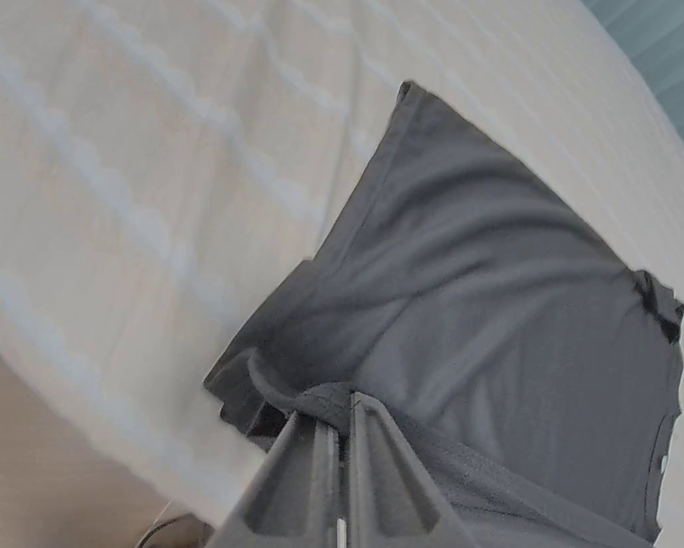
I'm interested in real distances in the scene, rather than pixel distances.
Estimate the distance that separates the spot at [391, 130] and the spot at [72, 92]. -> The straight-line distance between the spot at [391, 130] and the spot at [72, 92] is 21.8 cm.
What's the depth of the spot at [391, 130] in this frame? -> Looking through the camera, the spot at [391, 130] is about 24.2 cm away.
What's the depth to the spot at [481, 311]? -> Relative to the camera, the spot at [481, 311] sits at a depth of 24.6 cm.
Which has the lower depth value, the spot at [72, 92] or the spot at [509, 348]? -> Out of the spot at [72, 92] and the spot at [509, 348], closest to the camera is the spot at [72, 92].
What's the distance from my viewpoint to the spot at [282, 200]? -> Measured from the camera, the spot at [282, 200] is 20.4 cm away.
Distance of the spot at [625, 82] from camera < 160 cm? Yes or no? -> Yes.
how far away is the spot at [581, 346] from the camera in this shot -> Seen from the camera, the spot at [581, 346] lies at a depth of 29.7 cm.
